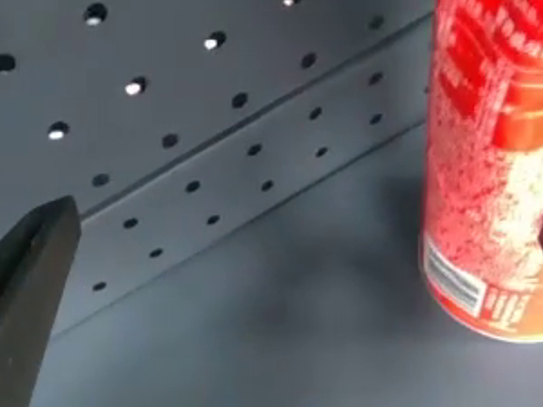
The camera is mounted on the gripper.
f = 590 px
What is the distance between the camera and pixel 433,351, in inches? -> approx. 7.7 in
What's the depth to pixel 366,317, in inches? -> approx. 8.0 in
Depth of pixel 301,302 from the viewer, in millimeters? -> approx. 210 mm
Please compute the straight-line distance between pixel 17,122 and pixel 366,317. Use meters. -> approx. 0.127 m
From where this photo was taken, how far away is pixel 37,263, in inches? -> approx. 3.9 in
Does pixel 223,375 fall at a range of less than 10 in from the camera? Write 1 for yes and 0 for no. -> 1
